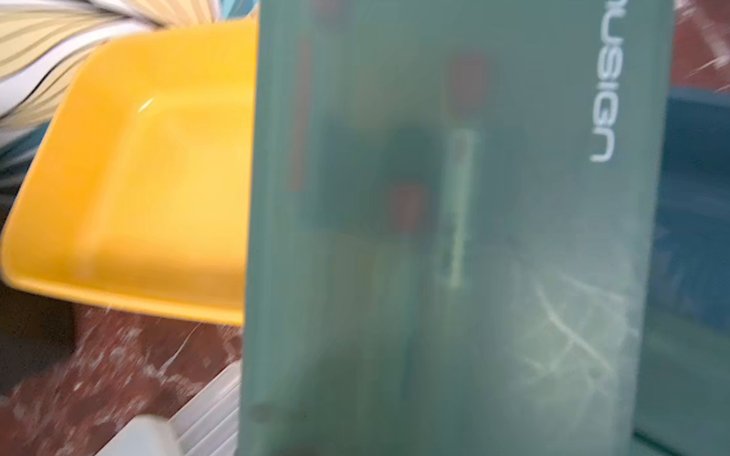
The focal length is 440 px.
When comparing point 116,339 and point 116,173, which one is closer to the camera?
point 116,339

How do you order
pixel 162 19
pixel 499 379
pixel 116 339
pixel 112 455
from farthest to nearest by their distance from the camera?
1. pixel 162 19
2. pixel 116 339
3. pixel 112 455
4. pixel 499 379

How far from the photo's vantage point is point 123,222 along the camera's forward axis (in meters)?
0.493

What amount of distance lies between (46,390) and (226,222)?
0.235 meters

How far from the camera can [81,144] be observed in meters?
0.494

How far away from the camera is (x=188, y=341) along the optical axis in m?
0.405

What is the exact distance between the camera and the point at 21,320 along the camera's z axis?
414 millimetres

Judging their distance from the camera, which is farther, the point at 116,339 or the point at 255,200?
the point at 116,339

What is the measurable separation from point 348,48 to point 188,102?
0.490 metres

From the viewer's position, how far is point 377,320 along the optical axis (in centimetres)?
7.2

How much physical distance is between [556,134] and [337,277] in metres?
0.042

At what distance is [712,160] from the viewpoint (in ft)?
0.854

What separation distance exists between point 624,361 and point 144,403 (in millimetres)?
424

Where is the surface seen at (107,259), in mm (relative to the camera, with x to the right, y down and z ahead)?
(-257, 33, 475)

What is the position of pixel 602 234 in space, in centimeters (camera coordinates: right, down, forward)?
(3.8, 0.1, 6.8)

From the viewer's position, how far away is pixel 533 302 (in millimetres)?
68

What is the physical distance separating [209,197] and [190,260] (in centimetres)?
6.2

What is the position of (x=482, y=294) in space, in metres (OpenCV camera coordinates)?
(0.019, 0.010, 0.069)

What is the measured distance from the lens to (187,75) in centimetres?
51.2

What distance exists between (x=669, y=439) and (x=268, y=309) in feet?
0.797

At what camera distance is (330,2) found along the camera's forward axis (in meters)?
0.082

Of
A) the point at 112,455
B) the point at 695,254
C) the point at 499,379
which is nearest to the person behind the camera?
the point at 499,379

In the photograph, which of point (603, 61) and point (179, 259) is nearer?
point (603, 61)
